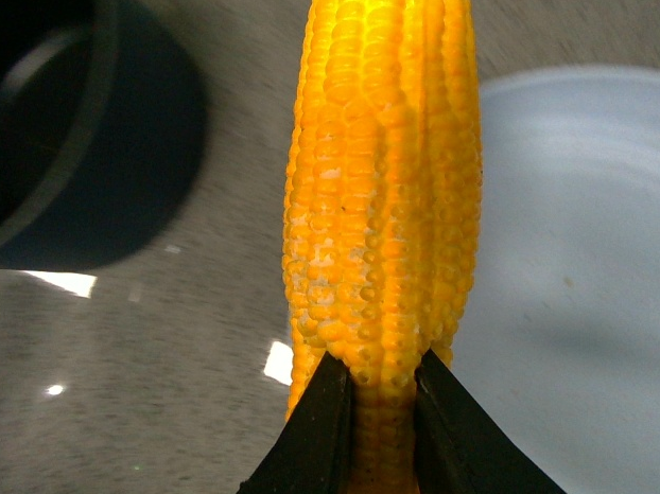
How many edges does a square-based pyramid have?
Eight edges
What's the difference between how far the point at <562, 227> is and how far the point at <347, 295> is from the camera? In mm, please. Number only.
100
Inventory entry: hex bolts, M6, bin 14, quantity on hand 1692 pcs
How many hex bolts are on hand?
There are 1692 pcs of hex bolts on hand.
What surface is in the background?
A speckled grey-brown countertop
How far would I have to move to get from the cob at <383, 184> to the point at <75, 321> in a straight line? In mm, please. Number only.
240
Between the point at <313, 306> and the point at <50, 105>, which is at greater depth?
point at <50, 105>
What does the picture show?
A close-up of a yellow corn cob held between dark gripper fingers, above a surface with a pale round dish and a dark container.
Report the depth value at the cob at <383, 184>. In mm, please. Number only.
85
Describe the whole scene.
A bright yellow ear of corn is gripped by two dark fingers at the bottom of the view. Behind it, out of focus, are a pale round dish on the right and a dark round container at the upper left. They rest on a speckled grey-brown surface with a few bright reflections.
